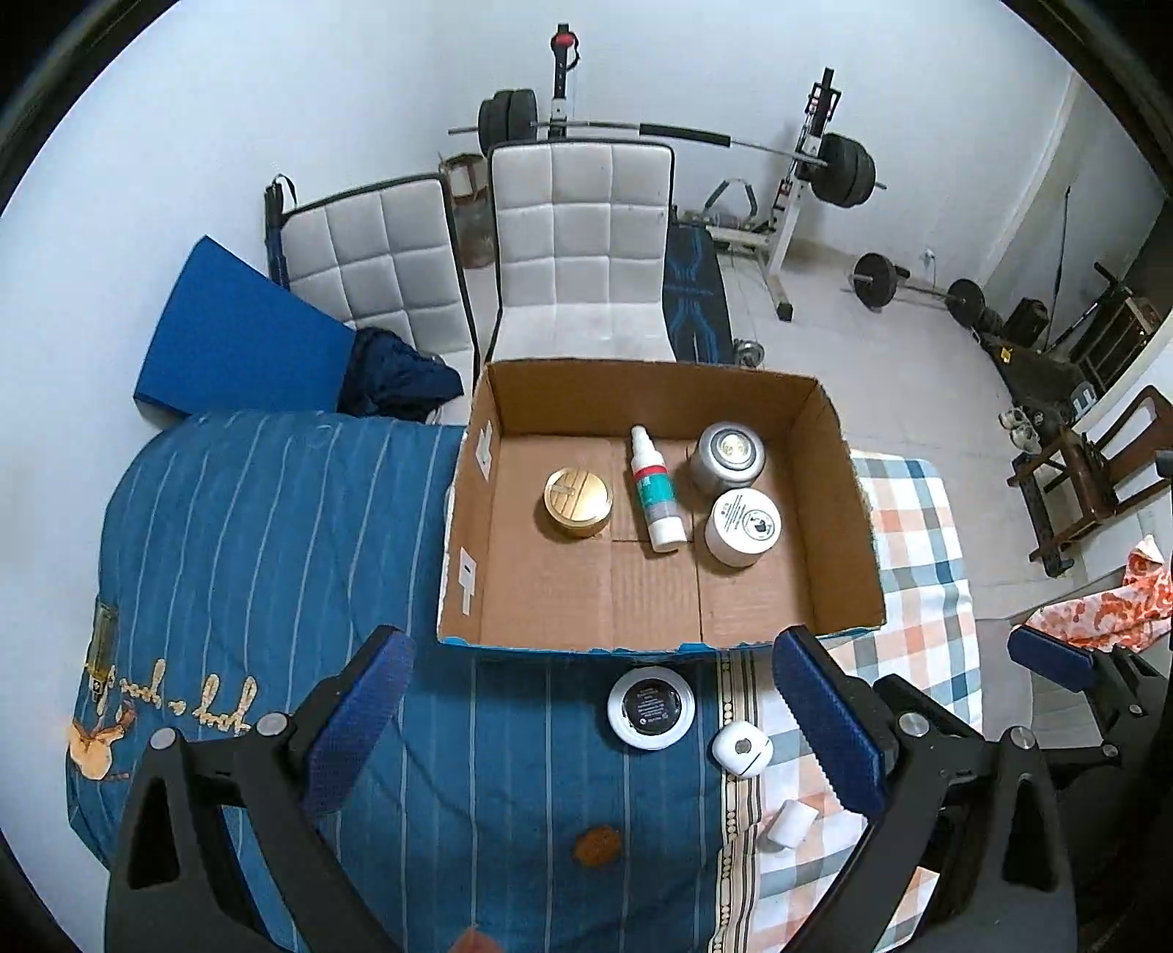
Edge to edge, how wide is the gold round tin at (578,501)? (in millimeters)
64 mm
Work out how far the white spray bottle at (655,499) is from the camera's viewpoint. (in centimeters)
42.7 cm
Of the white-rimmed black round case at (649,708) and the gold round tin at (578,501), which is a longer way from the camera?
the gold round tin
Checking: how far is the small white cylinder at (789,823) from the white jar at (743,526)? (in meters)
0.288 m
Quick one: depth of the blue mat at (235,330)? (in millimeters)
553 mm
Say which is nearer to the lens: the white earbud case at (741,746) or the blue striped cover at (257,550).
the white earbud case
